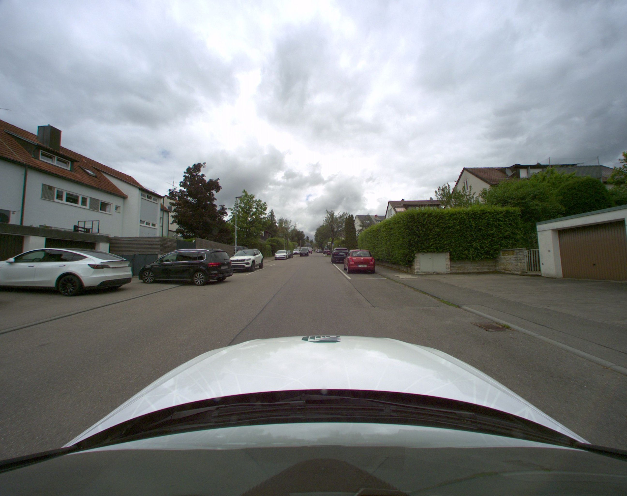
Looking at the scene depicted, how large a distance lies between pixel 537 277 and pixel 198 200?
33770 millimetres

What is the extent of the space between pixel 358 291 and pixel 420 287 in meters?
2.52

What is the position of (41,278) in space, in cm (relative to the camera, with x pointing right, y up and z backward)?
(-957, -110, -811)

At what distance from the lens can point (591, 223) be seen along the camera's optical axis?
30.3 ft

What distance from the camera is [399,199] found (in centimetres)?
5277

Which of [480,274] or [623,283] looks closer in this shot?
[623,283]

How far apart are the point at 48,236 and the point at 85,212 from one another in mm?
9688

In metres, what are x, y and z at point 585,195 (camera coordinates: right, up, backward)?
(16.17, 3.06, -14.20)

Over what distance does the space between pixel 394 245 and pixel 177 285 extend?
481 inches

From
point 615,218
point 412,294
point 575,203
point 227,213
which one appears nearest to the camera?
point 412,294

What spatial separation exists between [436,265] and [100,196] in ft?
85.4

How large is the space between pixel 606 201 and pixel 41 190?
35.6m

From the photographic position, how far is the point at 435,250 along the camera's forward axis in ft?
43.6

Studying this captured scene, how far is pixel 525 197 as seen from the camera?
46.6 feet

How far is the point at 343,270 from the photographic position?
54.9ft

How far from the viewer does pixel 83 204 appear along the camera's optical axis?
1865 centimetres

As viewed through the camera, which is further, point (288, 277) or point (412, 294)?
point (288, 277)

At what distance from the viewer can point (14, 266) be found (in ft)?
26.8

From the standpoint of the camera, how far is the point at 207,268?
415 inches

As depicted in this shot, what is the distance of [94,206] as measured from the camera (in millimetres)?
18943

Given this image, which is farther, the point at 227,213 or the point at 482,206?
the point at 227,213

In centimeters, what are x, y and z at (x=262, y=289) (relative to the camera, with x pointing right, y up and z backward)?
(-213, -164, -906)

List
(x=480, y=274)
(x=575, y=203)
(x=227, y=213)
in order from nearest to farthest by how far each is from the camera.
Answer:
(x=480, y=274), (x=575, y=203), (x=227, y=213)
